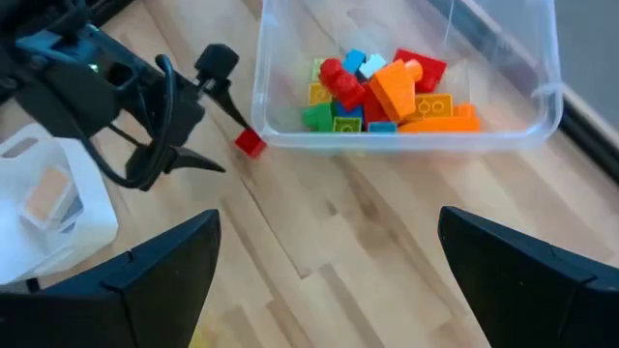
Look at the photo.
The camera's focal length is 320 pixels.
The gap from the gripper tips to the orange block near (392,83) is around 30 cm.
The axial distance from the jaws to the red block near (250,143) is 32 cm.
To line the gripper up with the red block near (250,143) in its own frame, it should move 9 cm left and 6 cm down.
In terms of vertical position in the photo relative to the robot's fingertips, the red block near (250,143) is further up.
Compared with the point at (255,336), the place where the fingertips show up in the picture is higher.
